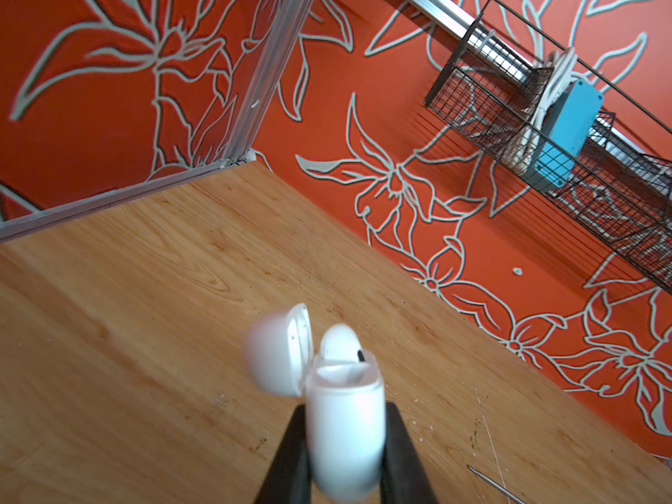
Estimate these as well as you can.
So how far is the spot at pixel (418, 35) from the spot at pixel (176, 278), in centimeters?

52.4 cm

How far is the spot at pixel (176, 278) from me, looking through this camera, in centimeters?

33.5 cm

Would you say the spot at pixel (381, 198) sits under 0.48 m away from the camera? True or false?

false

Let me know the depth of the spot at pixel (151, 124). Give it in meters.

0.426 m

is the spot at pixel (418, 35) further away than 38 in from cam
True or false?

false

